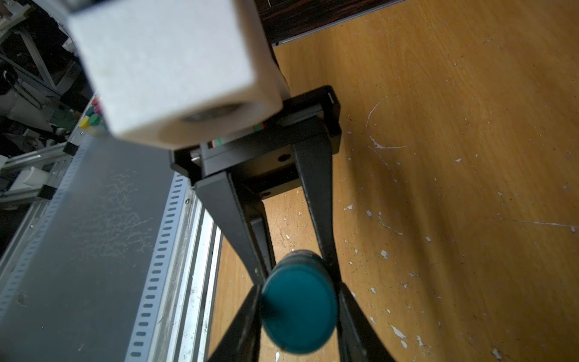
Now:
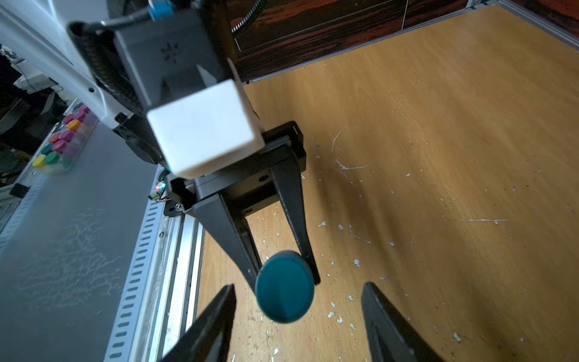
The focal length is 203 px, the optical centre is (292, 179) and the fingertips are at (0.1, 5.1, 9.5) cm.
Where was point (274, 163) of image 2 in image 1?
[298, 140]
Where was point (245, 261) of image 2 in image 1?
[252, 258]
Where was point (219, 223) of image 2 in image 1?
[225, 209]
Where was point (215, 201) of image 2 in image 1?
[221, 180]
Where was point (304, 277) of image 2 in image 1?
[324, 296]
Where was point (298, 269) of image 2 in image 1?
[316, 285]
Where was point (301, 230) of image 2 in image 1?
[325, 229]
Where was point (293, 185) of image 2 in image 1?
[321, 169]
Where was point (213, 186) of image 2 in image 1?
[221, 161]
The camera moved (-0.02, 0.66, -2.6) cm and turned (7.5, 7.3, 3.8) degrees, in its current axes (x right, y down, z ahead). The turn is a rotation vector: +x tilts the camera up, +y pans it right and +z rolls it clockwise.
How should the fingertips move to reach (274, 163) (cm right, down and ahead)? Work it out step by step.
Match in image 1: (298, 140)
Lens distortion: small
With the camera's turn undone = (298, 140) rotated by (-7.5, -7.3, -3.8) degrees = (270, 167)
Parallax in x = 270 - 274 = -4 px, too small to triangulate
Depth ≈ 13.8 cm
Right of the camera = (x - centre x) × depth / focal length = (274 - 292) × 13.8 / 203 = -1.2 cm
Down from the camera = (y - centre y) × depth / focal length = (163 - 179) × 13.8 / 203 = -1.1 cm
Offset = (right, down, depth) - fingertips = (-1.2, -1.1, 13.8) - (0.1, 5.1, 9.5) = (-1.3, -6.2, 4.3) cm
Between the fingers? no
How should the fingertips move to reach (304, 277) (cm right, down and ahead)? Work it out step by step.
Match in image 1: (324, 296)
Lens distortion: small
With the camera's turn undone = (324, 296) rotated by (-7.5, -7.3, -3.8) degrees = (309, 331)
Parallax in y = 331 - 277 = 54 px
Pixels from centre = 331 - 179 = 152 px
Depth = (focal length × move down - pixels from centre × move ahead) / parallax = (203 × 0.66 - 152 × (-2.6)) / 54 = (133.98 - (-395.2)) / 54 = 529.18 / 54 = 9.8 cm
Right of the camera ≈ 0.6 cm
Down from the camera ≈ 4.4 cm
Offset = (right, down, depth) - fingertips = (0.6, 4.4, 9.8) - (0.1, 5.1, 9.5) = (0.5, -0.7, 0.3) cm
Between the fingers? maybe
